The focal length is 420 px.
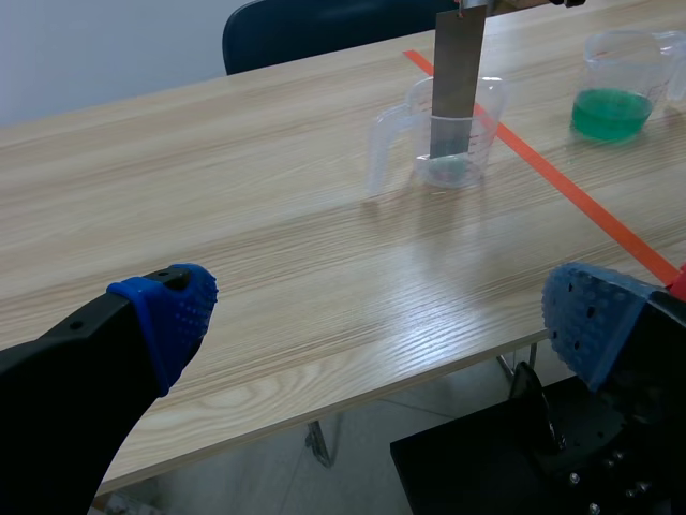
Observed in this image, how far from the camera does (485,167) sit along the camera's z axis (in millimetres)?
435

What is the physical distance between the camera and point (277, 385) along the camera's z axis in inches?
11.90

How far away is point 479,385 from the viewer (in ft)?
3.446

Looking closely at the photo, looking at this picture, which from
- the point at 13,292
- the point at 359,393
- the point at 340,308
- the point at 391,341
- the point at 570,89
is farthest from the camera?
the point at 570,89

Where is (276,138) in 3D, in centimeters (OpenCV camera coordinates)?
(-8.8, -16.0, 53.1)

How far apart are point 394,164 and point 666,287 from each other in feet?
0.901

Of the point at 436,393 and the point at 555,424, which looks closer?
the point at 555,424

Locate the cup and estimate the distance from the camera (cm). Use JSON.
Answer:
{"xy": [456, 145], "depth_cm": 38.9}

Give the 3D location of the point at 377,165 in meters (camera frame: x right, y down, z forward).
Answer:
(0.031, -0.098, 0.412)

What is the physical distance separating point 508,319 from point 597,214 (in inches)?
6.14

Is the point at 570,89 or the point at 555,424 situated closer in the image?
the point at 555,424

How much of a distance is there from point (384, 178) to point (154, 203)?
0.253 metres

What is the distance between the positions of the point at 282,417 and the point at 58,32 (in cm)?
75.1

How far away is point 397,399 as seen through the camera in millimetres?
1046

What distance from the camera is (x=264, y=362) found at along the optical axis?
315 mm

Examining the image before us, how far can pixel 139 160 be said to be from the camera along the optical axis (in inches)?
20.66

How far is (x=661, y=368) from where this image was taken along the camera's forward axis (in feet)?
0.243

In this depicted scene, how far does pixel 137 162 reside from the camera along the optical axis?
52.3 centimetres
